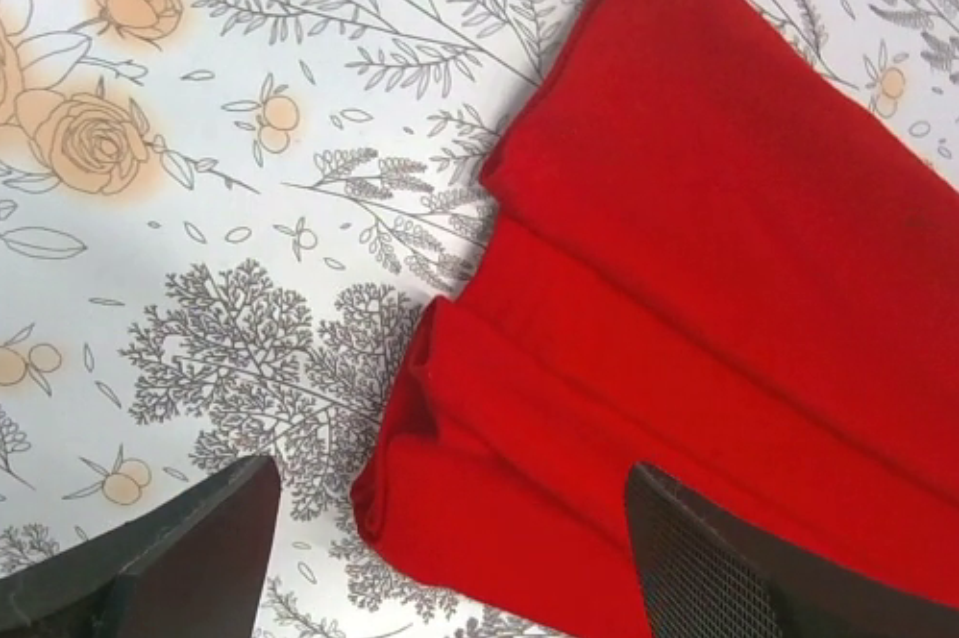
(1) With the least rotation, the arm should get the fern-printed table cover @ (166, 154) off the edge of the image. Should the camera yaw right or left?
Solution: right
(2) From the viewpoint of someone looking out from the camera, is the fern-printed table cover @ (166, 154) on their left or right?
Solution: left
